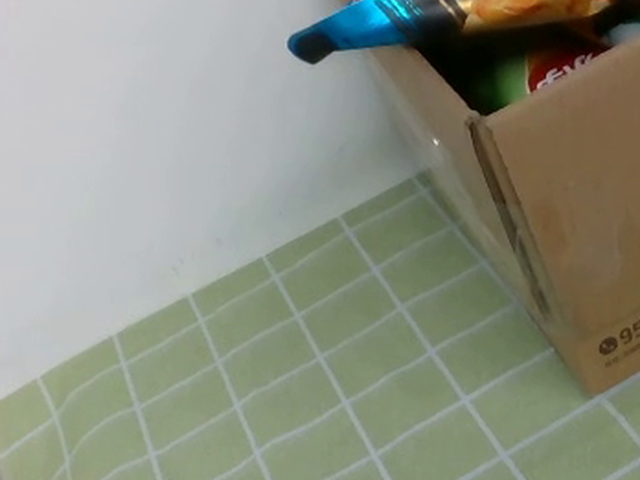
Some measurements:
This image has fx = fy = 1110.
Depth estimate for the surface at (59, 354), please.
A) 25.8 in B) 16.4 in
A
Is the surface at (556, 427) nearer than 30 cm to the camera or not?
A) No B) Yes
A
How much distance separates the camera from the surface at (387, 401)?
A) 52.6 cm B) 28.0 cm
A
